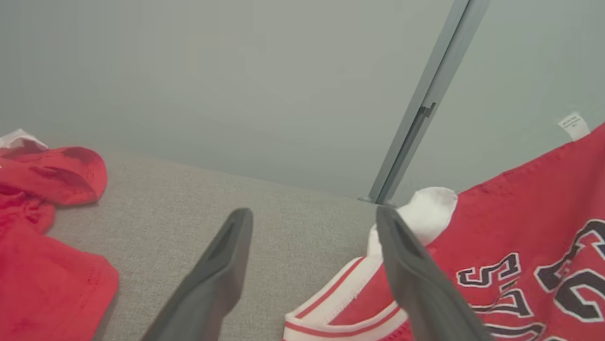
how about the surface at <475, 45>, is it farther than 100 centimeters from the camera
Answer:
No.
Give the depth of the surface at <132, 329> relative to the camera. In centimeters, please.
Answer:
About 19.0 centimeters.
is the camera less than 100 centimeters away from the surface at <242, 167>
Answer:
Yes.
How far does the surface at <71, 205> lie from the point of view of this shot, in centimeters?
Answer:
About 27.7 centimeters.
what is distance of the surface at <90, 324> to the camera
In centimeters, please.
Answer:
About 16.8 centimeters.
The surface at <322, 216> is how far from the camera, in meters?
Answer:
About 0.378 meters.
